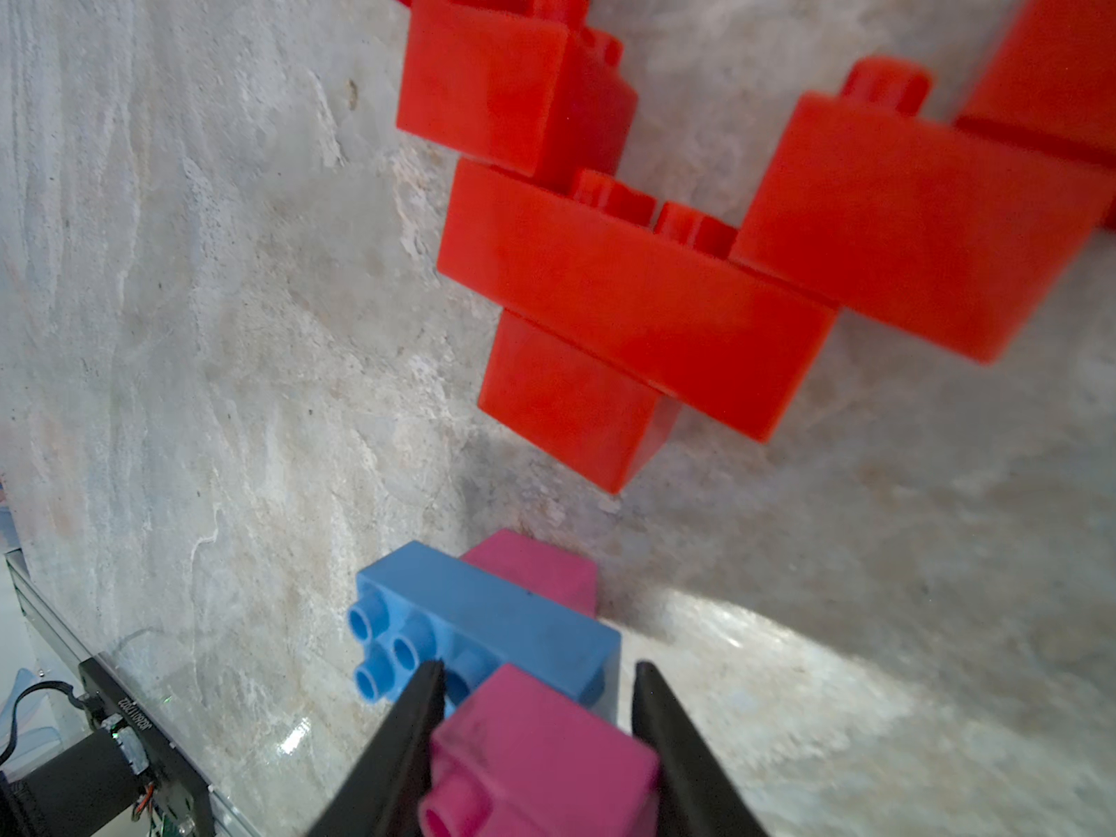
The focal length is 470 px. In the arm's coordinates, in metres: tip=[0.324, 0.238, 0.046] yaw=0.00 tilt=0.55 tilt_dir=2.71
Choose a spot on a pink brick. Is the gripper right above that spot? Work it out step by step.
Pink brick: at (536, 768)
Going straight down, the gripper lands at: (552, 687)
Error right in the image ≈ 0.009 m (measured parallel to the ground, though from here the point appears left of the landing spot)
Error up in the image ≈ 0.008 m (measured parallel to the ground, though from here the point appears below the landing spot)
Image right, in the arm's axes = (cos(yaw), sin(yaw)) = (cos(0.00), sin(0.00)) = (1.000, 0.000)
Image up, in the arm's axes = (-sin(yaw), cos(yaw)) = (0.000, 1.000)
Move = error right × image right + error up × image up = 0.009 × (1.000, 0.000) + 0.008 × (0.000, 1.000) = (0.009, 0.008) m
Goal = tip + move = (0.324, 0.238) + (0.009, 0.008) = (0.333, 0.246) m
Length of the move = √(0.009² + 0.008²) = 0.012 m
Lined up (within 0.02 m)? 0.012 < 0.02, so yes
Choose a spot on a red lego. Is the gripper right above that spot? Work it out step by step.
Red lego: at (513, 91)
Going straight down, the gripper lands at: (552, 687)
Error right in the image ≈ -0.007 m
Error up in the image ≈ 0.101 m
Image right, in the arm's axes = (cos(yaw), sin(yaw)) = (cos(0.00), sin(0.00)) = (1.000, 0.000)
Image up, in the arm's axes = (-sin(yaw), cos(yaw)) = (0.000, 1.000)
Move = error right × image right + error up × image up = -0.007 × (1.000, 0.000) + 0.101 × (0.000, 1.000) = (-0.007, 0.101) m
Goal = tip + move = (0.324, 0.238) + (-0.007, 0.101) = (0.317, 0.339) m
Length of the move = √((-0.007)² + 0.101²) = 0.101 m
Lined up (within 0.02 m)? 0.101 ≥ 0.02, so no
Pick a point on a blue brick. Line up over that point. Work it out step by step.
Blue brick: at (434, 608)
Going straight down, the gripper lands at: (552, 687)
Error right in the image ≈ -0.028 m
Error up in the image ≈ 0.010 m
Image right, in the arm's axes = (cos(yaw), sin(yaw)) = (cos(0.00), sin(0.00)) = (1.000, 0.000)
Image up, in the arm's axes = (-sin(yaw), cos(yaw)) = (0.000, 1.000)
Move = error right × image right + error up × image up = -0.028 × (1.000, 0.000) + 0.010 × (0.000, 1.000) = (-0.028, 0.010) m
Goal = tip + move = (0.324, 0.238) + (-0.028, 0.010) = (0.296, 0.248) m
Length of the move = √((-0.028)² + 0.010²) = 0.030 m
Lined up before moving (within 0.02 m)? 0.030 ≥ 0.02, so no
